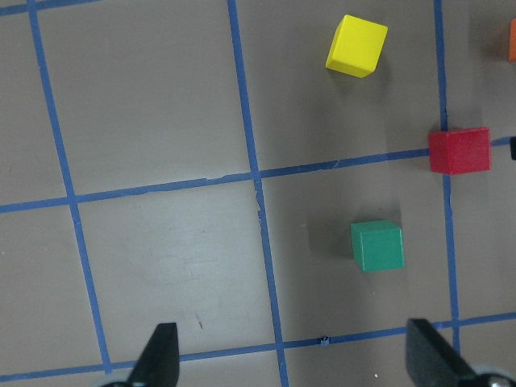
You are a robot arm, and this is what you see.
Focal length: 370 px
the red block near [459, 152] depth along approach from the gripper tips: 27.1 centimetres
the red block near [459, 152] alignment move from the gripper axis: 21.4 centimetres right and 7.7 centimetres up
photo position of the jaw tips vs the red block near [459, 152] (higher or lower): lower
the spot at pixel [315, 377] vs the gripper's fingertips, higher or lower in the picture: lower
